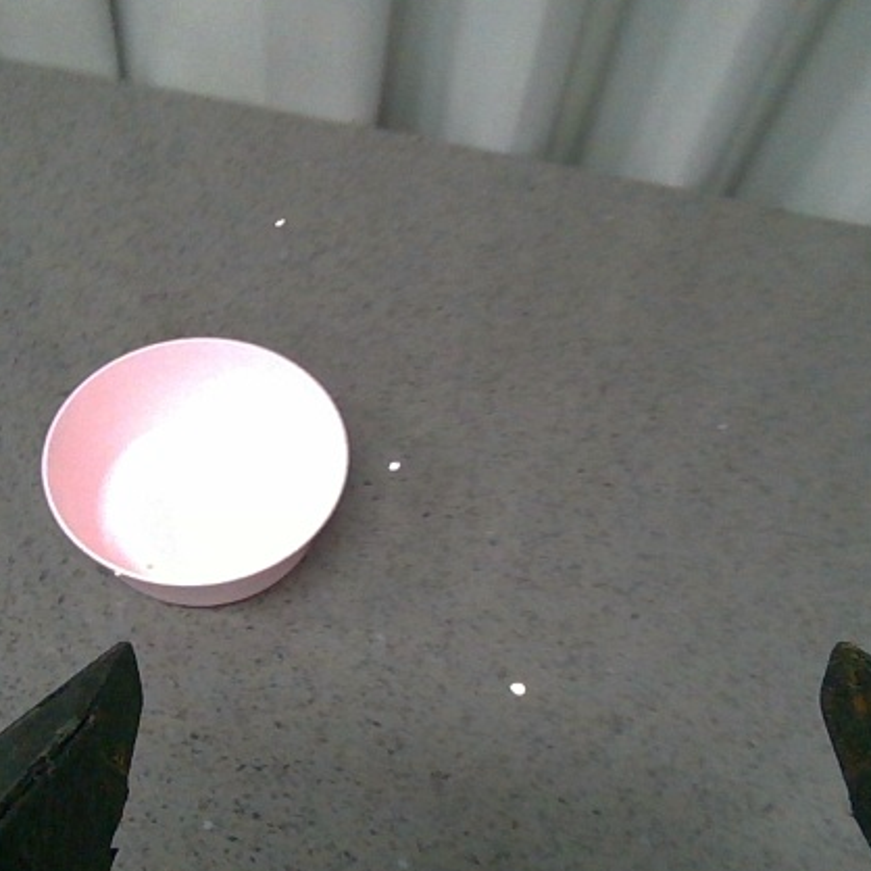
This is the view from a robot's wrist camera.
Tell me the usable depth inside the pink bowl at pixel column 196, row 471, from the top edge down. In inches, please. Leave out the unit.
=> 1.7
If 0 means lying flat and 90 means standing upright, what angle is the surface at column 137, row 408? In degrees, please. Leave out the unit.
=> 71
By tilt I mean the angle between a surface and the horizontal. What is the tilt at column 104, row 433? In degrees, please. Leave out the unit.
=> 75
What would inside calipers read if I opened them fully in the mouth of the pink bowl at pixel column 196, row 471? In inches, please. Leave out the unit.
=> 4.5
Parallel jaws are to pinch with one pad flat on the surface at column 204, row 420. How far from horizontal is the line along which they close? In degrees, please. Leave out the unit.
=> 34
